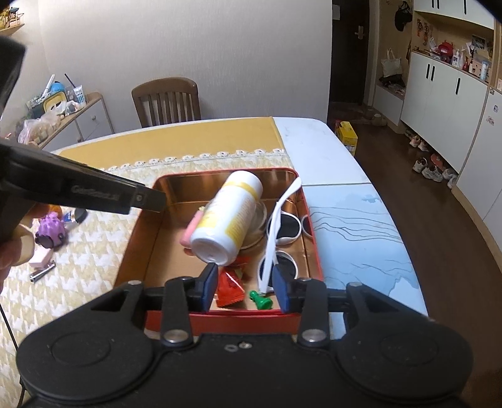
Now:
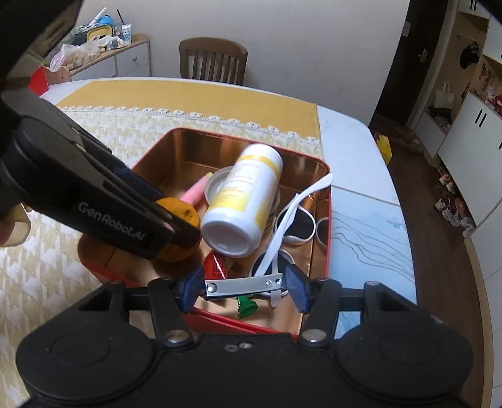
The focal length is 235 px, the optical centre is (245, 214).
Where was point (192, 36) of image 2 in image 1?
[141, 83]
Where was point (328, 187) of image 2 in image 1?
[301, 188]
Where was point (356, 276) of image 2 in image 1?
[348, 253]
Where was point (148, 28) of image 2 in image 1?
[98, 85]
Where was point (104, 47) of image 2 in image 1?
[63, 114]
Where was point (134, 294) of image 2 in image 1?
on the gripper
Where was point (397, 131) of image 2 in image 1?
[357, 112]
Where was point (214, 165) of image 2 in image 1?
[203, 199]
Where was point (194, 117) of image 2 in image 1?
[169, 162]
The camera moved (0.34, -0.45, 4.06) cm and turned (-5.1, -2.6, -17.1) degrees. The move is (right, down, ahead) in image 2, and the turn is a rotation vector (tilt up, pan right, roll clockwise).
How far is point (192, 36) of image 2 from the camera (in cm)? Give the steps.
Match in image 1: (141, 83)
Lens distortion: too large to triangulate
Depth: about 93.5 cm
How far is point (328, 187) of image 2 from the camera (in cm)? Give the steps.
Match in image 1: (301, 188)
Lens distortion: small
Corrected for the turn = (301, 188) rotated by (5.1, 2.6, 17.1) degrees = (321, 186)
Disparity in x = 321 - 328 = -7 px, too small to triangulate
Depth: about 20.5 cm
